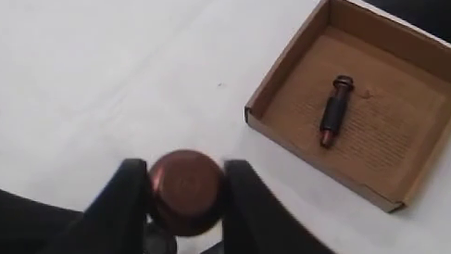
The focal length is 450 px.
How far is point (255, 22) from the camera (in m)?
0.507
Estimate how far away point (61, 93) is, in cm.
49.1
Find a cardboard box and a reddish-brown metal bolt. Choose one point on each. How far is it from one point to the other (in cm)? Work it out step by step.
Cardboard box: at (414, 82), depth: about 45.2 cm
Reddish-brown metal bolt: at (185, 177), depth: about 10.8 cm
Difference in the image plane: about 22.6 cm
Depth difference = 45.2 - 10.8 = 34.4 cm
Total distance = sqrt(difference in the image plane^2 + depth difference^2) = sqrt(22.6^2 + 34.4^2) = 41.2 cm
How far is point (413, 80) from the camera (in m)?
0.454
